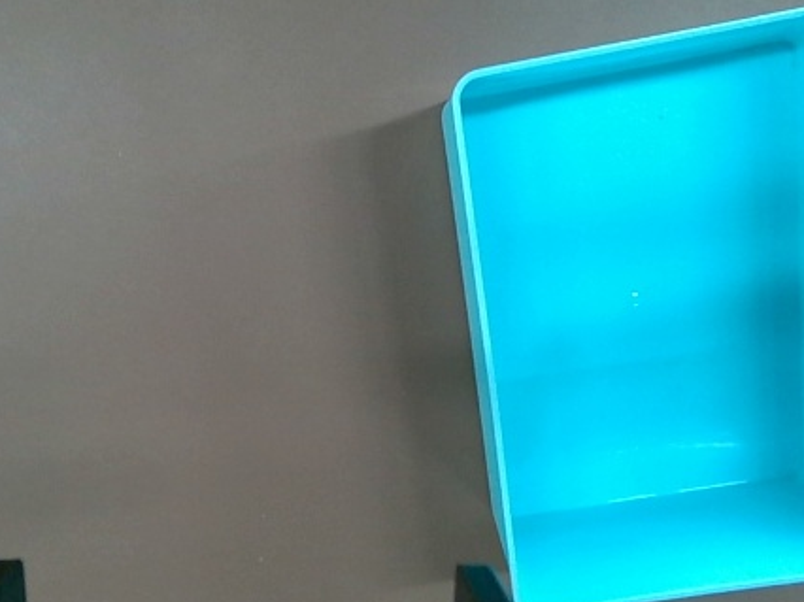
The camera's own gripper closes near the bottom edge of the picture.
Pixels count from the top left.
Is the gripper currently to the right of the teal bin at [674, 200], so that it must move left? Answer yes or no.
no
How much more forward travel do the fingers need to be level with the teal bin at [674, 200], in centimeters?
32.3 cm
Please tell me if, in the camera image, the end effector must shift up or down to be aimed at the teal bin at [674, 200].
up
